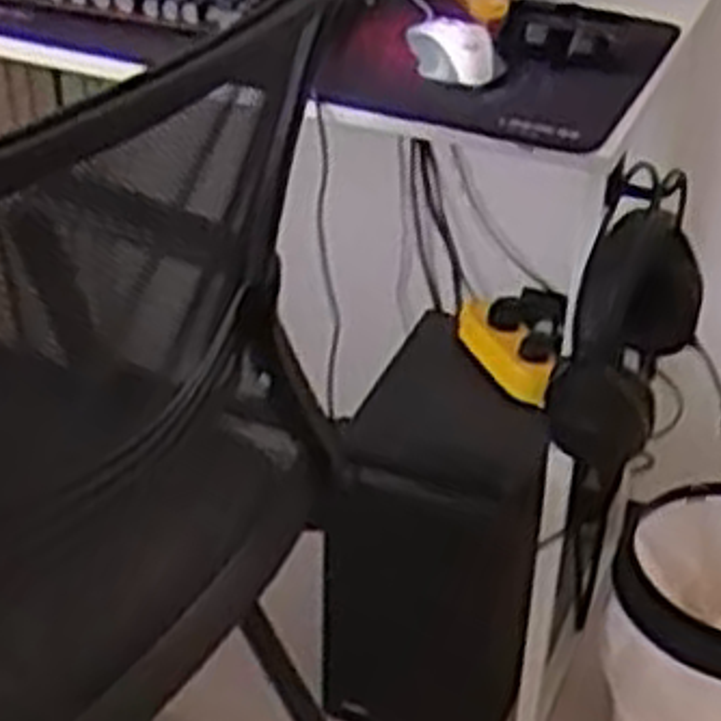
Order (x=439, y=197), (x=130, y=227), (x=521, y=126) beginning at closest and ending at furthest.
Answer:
(x=521, y=126)
(x=130, y=227)
(x=439, y=197)

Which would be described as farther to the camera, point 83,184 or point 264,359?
point 83,184

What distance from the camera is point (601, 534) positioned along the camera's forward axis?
173.4cm

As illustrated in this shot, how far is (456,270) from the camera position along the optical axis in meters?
1.761

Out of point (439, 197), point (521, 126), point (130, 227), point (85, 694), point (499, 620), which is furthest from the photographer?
point (439, 197)

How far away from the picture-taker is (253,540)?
120.2 cm

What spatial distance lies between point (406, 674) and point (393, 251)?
55.7cm

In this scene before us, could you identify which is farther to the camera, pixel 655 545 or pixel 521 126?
pixel 655 545

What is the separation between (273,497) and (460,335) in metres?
0.425

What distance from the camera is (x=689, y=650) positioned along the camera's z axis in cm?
131.8

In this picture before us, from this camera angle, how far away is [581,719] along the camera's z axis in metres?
1.665

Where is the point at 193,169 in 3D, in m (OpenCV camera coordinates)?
(-0.152, -0.174, 1.256)

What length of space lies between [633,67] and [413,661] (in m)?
0.687

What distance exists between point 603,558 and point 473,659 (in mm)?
278

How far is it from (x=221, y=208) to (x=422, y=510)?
371mm

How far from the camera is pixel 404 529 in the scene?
4.673 ft

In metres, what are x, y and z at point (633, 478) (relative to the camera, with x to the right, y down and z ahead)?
(0.338, 0.145, 1.723)

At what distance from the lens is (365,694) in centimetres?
155.0

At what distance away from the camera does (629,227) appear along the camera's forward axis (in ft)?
4.307

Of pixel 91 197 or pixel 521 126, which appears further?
pixel 91 197

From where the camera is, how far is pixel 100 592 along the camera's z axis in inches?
42.46

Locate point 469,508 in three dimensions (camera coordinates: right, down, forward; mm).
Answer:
(107, 144, 1375)

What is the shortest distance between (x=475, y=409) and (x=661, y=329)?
217mm
